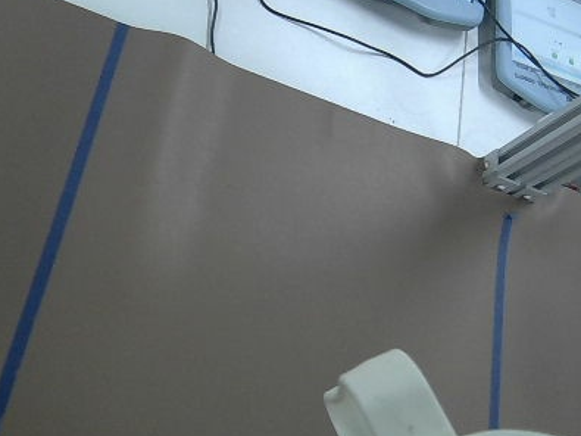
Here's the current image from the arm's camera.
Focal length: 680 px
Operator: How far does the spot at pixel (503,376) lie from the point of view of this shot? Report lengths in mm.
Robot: 614 millimetres
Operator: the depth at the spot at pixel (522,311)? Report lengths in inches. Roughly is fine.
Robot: 25 inches
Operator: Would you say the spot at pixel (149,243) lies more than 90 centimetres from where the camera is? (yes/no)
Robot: No
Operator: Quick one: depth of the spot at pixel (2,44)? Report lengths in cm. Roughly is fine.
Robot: 54 centimetres
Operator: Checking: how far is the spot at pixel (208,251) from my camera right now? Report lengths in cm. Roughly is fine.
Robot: 55 centimetres
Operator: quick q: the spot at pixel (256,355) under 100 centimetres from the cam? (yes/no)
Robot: Yes
